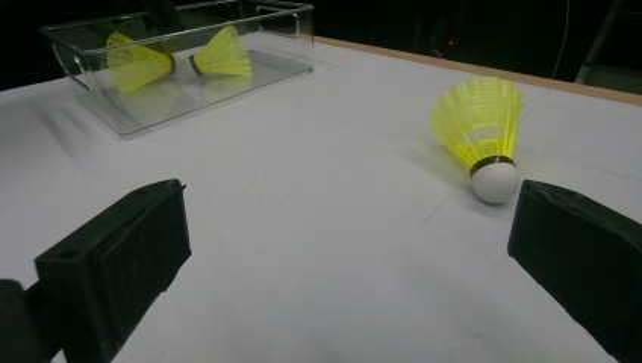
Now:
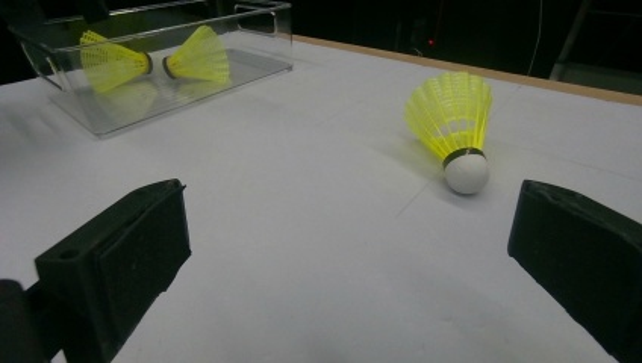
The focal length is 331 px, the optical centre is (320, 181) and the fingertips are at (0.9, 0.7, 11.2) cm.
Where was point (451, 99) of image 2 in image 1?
[480, 104]
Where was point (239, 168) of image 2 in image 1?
[260, 171]
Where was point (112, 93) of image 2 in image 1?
[136, 93]
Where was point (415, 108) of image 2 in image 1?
[441, 113]
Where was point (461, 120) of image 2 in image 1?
[490, 126]
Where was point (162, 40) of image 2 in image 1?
[187, 41]
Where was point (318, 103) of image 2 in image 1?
[340, 106]
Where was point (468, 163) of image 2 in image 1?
[497, 172]
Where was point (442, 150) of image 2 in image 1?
[470, 157]
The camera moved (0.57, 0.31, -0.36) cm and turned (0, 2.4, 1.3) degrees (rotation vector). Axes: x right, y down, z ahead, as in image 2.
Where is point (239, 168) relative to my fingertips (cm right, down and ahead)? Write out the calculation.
Same point in image 1: (260, 171)
Lens distortion: small
Without the rotation = (260, 171) rotated by (0, -2.4, -1.3) degrees = (245, 172)
Shift in x = 245 - 239 = 6 px, too small to triangulate
Depth by eye ≈ 25.0 cm
Right of the camera = (x - centre x) * depth / focal length = (239 - 320) * 25.0 / 331 = -6.1 cm
Down from the camera = (y - centre y) * depth / focal length = (168 - 181) * 25.0 / 331 = -1.0 cm
From the fingertips = (right, down, depth) - fingertips = (-6.1, -1.0, 25.0) - (0.9, 0.7, 11.2) = (-7.0, -1.7, 13.8) cm
Between the fingers? no
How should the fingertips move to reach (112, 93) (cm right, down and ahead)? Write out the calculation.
Same point in image 1: (136, 93)
Lens distortion: small
Without the rotation = (136, 93) rotated by (0, -2.4, -1.3) degrees = (115, 95)
Shift in x = 115 - 112 = 3 px, too small to triangulate
Depth by eye ≈ 28.4 cm
Right of the camera ≈ -18.0 cm
Down from the camera ≈ -7.7 cm
From the fingertips = (right, down, depth) - fingertips = (-18.0, -7.7, 28.4) - (0.9, 0.7, 11.2) = (-18.9, -8.4, 17.2) cm
Between the fingers? no
